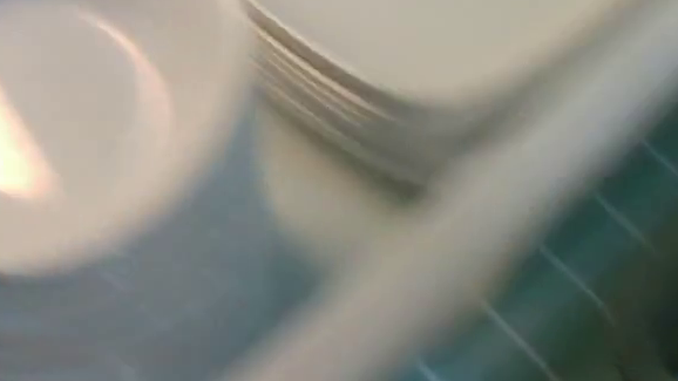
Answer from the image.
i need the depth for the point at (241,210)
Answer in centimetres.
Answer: Around 32.9 cm.
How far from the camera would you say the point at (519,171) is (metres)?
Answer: About 0.311 m from the camera.
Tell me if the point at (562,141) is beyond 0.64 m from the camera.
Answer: nope
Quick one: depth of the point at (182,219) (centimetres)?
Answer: Somewhere near 31.3 cm.
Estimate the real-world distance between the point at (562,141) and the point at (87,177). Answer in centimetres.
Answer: They're about 14.0 cm apart.
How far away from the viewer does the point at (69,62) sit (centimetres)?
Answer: About 35.1 cm.
